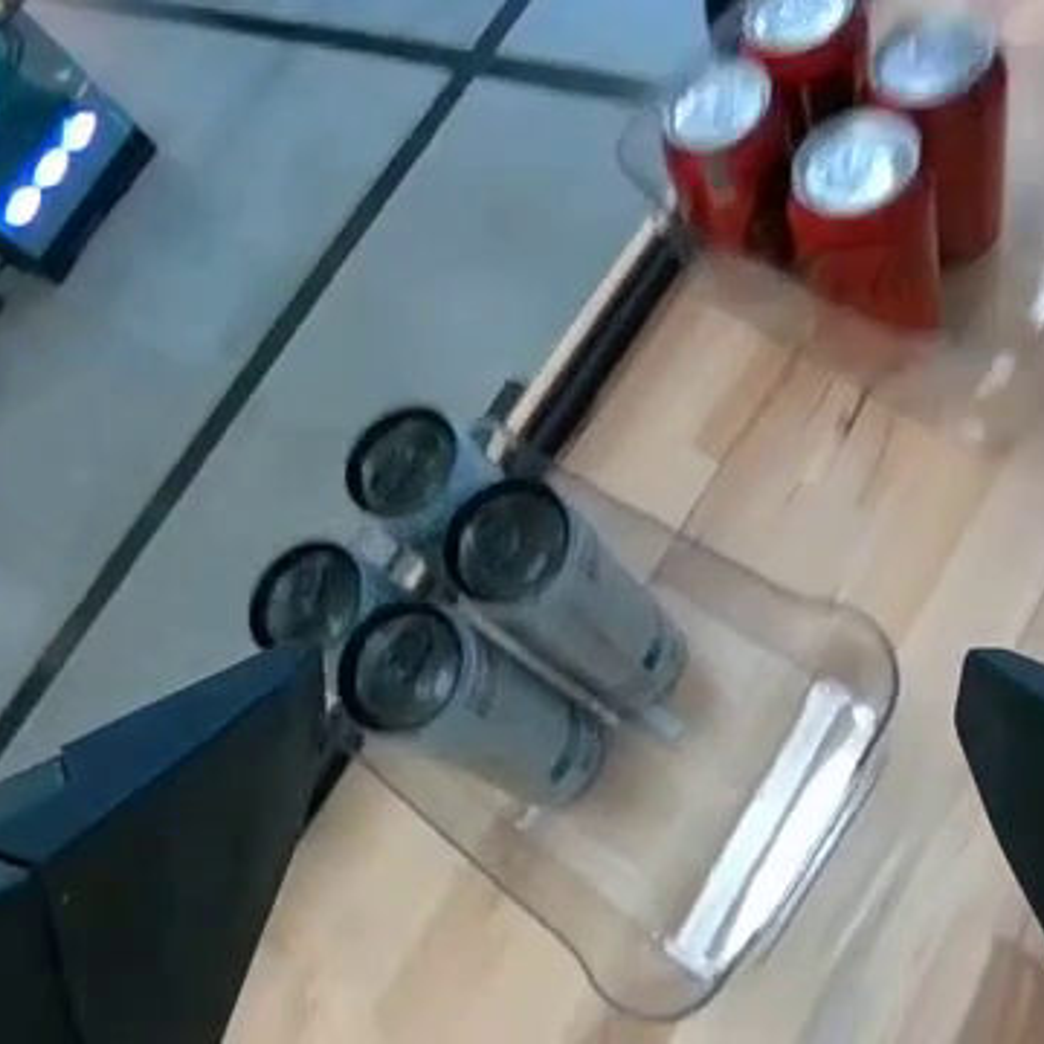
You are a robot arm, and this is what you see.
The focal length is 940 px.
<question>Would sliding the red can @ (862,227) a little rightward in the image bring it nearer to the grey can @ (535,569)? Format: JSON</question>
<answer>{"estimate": "no"}</answer>
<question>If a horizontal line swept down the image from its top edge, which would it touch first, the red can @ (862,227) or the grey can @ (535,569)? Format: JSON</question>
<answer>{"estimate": "the red can"}</answer>
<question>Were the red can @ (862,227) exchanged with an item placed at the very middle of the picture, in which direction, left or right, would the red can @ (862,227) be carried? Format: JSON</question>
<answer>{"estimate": "left"}</answer>
